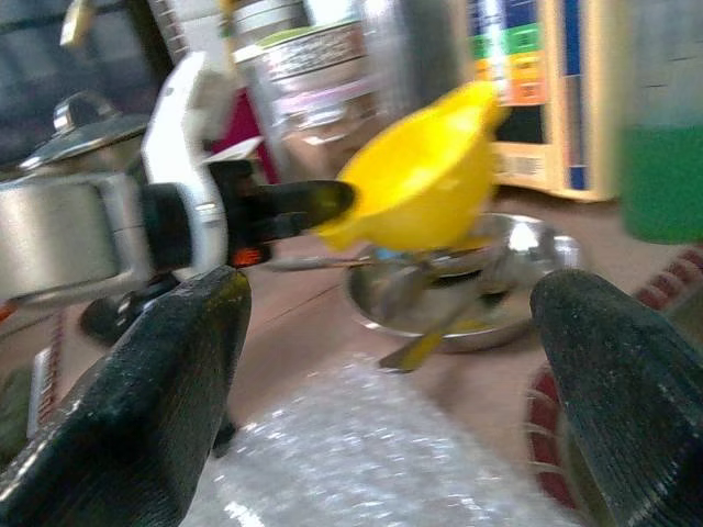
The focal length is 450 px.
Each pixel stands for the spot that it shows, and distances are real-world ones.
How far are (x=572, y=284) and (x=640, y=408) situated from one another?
0.029 metres

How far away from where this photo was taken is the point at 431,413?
0.688ft

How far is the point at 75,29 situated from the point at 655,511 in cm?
55.9

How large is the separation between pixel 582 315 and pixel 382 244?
18.5cm

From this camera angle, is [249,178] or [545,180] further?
[545,180]

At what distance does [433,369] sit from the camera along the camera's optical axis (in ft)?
0.837

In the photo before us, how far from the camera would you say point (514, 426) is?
211mm

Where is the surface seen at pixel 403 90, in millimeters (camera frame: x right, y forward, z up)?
(47, 383, 148)

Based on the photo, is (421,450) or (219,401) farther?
(421,450)

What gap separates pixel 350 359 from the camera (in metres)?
0.264

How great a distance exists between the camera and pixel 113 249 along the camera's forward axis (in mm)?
193

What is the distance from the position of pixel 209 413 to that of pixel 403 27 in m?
0.354

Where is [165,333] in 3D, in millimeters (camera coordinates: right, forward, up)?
(-28, 66, -11)

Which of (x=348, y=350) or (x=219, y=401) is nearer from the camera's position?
(x=219, y=401)

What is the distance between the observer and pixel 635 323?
6.9 centimetres

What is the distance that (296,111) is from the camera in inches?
16.76

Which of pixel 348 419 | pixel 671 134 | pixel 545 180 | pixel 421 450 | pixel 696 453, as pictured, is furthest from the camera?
pixel 545 180

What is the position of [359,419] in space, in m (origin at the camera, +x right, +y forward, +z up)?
(0.005, 0.217, -0.079)

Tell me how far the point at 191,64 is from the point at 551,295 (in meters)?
0.206

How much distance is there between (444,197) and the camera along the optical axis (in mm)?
230

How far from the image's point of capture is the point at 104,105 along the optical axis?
625mm

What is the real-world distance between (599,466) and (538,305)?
33 millimetres

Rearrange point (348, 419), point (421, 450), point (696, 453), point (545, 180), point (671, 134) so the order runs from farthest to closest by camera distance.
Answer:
point (545, 180), point (671, 134), point (348, 419), point (421, 450), point (696, 453)
